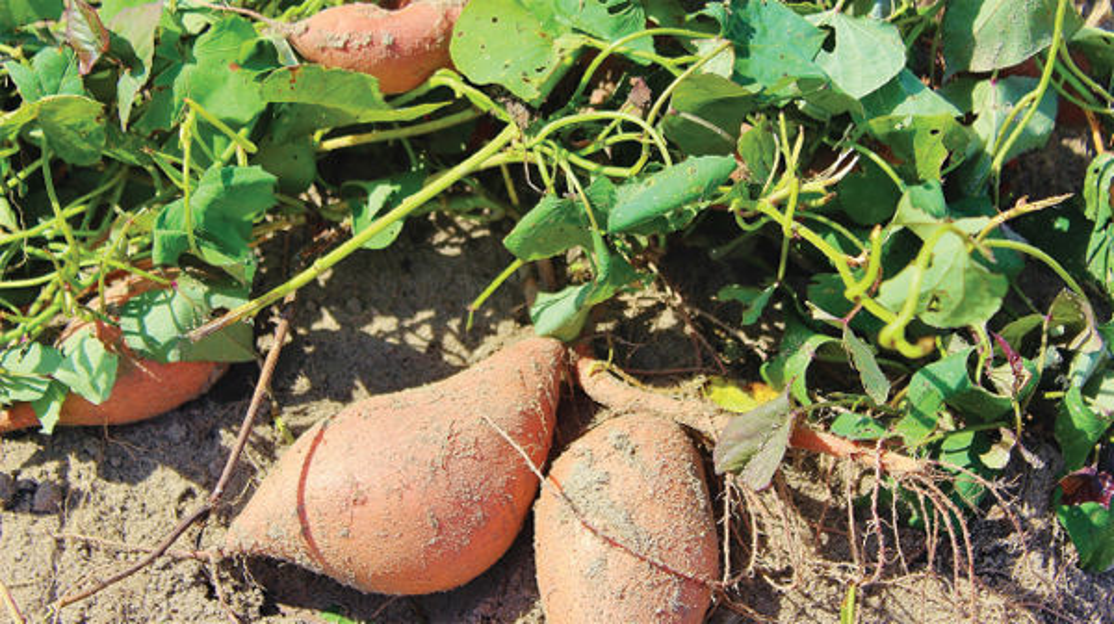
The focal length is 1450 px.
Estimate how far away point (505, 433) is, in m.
0.671
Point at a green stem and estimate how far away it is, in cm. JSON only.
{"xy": [364, 234], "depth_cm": 68.4}
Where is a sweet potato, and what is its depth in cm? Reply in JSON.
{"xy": [414, 480], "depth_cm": 65.6}
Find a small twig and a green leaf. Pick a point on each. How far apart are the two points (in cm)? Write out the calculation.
Small twig: at (220, 481), depth ≈ 67.4 cm
Green leaf: at (329, 101), depth ≈ 66.5 cm
Offset in the image plane ≈ 18.3 cm
Depth offset = 67.4 - 66.5 = 0.9 cm
Distance = √(offset in the image plane² + depth offset²) = √(18.3² + 0.9²) = 18.3 cm
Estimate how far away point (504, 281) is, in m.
0.755
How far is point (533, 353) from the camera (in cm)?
69.8
